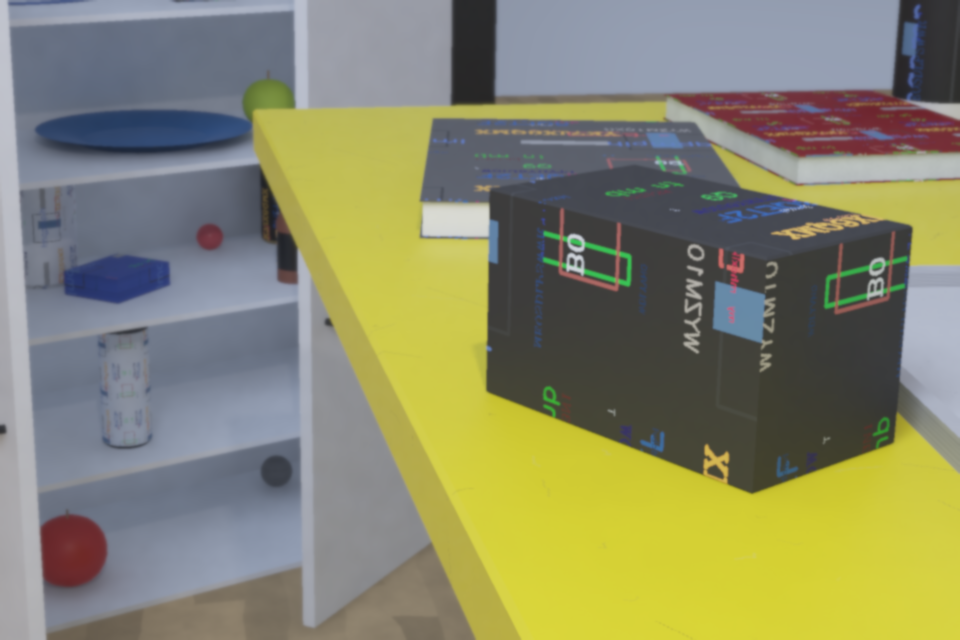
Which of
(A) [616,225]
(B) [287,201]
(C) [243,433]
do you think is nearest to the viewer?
(A) [616,225]

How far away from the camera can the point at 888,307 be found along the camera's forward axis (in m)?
0.535

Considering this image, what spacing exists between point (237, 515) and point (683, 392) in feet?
5.277

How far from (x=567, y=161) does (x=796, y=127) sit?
0.190 m

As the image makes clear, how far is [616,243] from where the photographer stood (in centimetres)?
53.6

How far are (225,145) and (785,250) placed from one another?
1420mm

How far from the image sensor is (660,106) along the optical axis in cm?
119.9

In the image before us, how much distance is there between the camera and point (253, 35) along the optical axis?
207.3cm

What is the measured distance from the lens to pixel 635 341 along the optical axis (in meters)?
0.537

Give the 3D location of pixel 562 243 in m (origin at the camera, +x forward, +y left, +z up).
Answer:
(0.555, -0.026, 0.025)

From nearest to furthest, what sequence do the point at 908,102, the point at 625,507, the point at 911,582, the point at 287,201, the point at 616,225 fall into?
the point at 911,582
the point at 625,507
the point at 616,225
the point at 287,201
the point at 908,102

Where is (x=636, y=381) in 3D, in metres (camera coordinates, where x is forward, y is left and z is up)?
(0.540, -0.049, -0.019)

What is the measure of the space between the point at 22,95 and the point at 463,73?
1.253 m

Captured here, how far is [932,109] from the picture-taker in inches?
44.70

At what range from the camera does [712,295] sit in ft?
1.670

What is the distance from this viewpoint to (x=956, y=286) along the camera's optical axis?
0.732 meters

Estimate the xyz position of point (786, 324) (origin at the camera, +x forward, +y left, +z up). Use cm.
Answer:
(50.3, -8.9, -0.1)

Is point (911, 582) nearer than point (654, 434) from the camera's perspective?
Yes

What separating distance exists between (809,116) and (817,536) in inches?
24.48

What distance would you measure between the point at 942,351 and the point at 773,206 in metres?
0.126

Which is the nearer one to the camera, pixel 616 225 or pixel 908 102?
pixel 616 225

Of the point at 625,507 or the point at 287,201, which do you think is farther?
the point at 287,201

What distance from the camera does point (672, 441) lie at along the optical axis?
532mm
